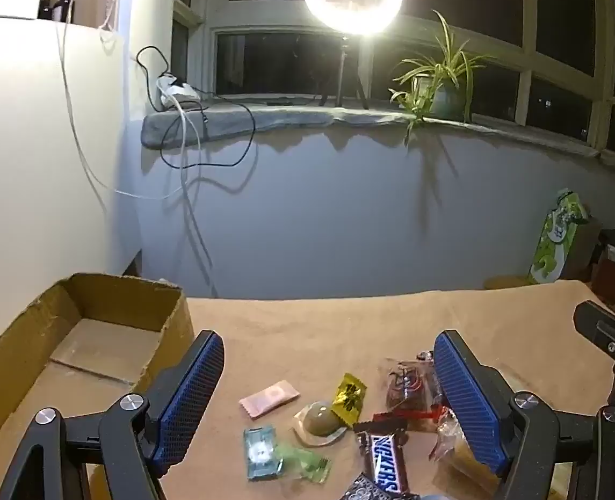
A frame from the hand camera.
From the camera's point of view, which is nearer: the spot at (x=157, y=97) or the spot at (x=98, y=42)? Should be the spot at (x=98, y=42).
Which is farther from the spot the photo was taken from, the spot at (x=91, y=263) or the spot at (x=461, y=173)? It's the spot at (x=461, y=173).
depth of the spot at (x=467, y=158) It's 72.4 cm away.
Can you estimate how far the spot at (x=91, y=263) is from the spot at (x=366, y=211)? 61.0 cm or so.
what is distance of the spot at (x=405, y=390) to the camera Its depth is about 23.8 cm.
Check: the spot at (x=366, y=211) nearer than 38 cm to camera? nope
How far is the spot at (x=157, y=97) to the spot at (x=467, y=158)? I'd say 82.1 cm.
